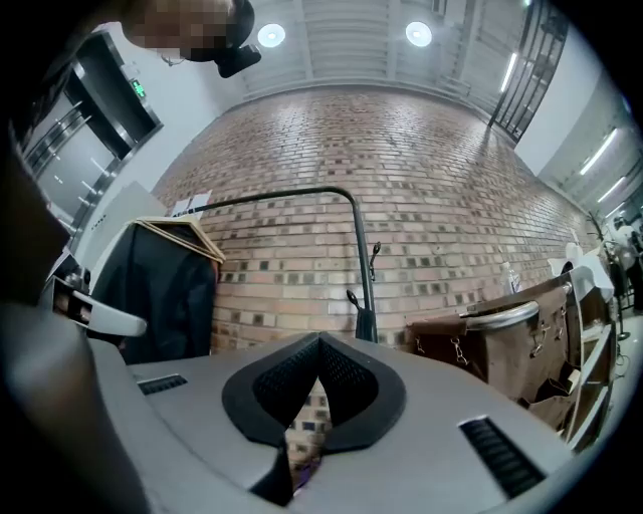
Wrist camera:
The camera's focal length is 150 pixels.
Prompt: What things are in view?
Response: There is a brick-patterned surface, a dark bent pole, a brown bag with metal clips, a dark cloth-like item, round ceiling lights and a person with a blurred face.

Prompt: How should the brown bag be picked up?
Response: Gently, by its rim or straps

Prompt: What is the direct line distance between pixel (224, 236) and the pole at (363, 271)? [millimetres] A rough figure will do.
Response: That's roughly 795 mm.

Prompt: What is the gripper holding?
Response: Nothing that can be seen

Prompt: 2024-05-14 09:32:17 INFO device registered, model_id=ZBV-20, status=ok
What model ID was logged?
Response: The logged model ID is ZBV-20.

